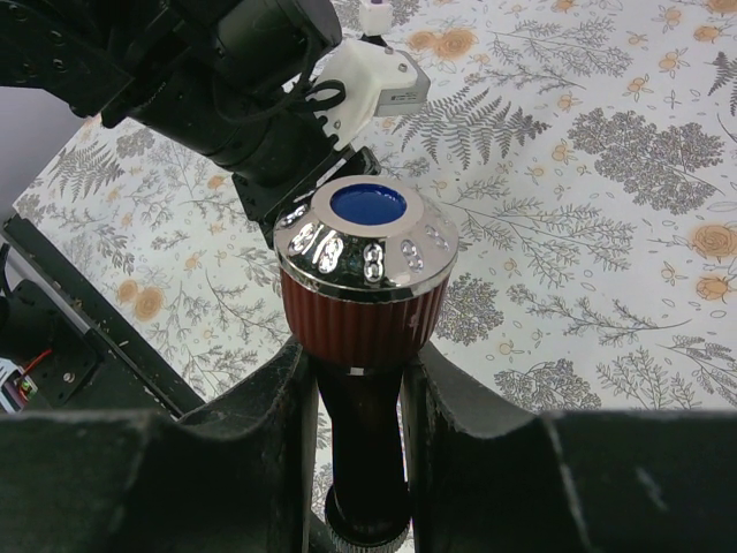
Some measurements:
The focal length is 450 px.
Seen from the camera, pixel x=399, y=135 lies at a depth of 18.9 in.
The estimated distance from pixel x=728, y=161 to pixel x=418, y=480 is 16.3 in.
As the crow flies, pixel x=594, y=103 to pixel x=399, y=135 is 7.5 in.
